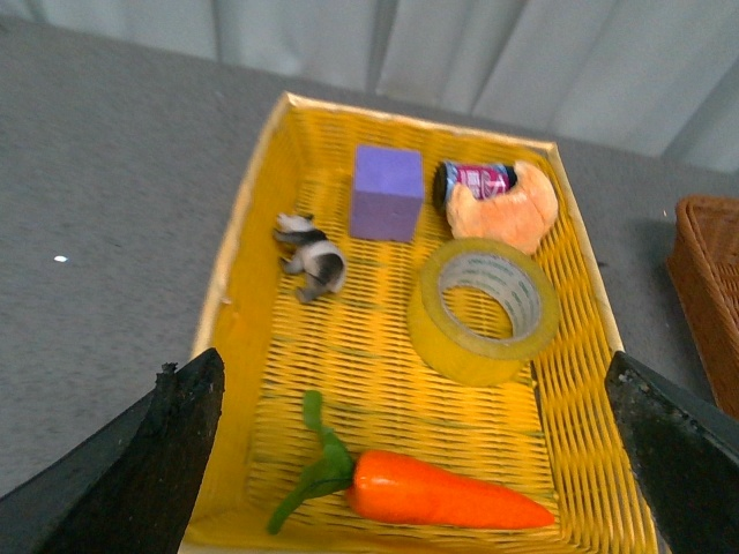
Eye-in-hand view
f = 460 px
How far apart are the fingertips and the brown basket located at [704, 260], in centimetres?
The straight-line distance between the gripper tips and the brown basket located at [704, 260] is 41.6 centimeters.
Left or right of the claw is the tape located at [476, 360]?
Horizontally, the tape located at [476, 360] is offset from the gripper to the right.
Compute the distance along the gripper's forward axis from the finger tips to the tape located at [476, 360]. (Unit: centimetres)
The approach depth from the fingertips to the tape located at [476, 360] is about 17.5 centimeters.
